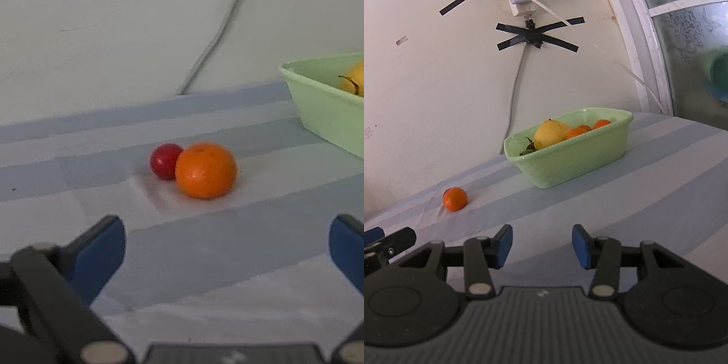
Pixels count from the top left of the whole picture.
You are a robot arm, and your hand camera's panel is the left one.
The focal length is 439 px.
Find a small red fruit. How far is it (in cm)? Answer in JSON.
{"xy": [166, 160], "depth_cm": 28.5}
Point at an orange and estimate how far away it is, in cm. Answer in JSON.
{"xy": [206, 171], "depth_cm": 26.1}
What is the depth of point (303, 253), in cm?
22.0
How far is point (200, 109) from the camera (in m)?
0.443
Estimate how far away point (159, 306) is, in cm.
18.3
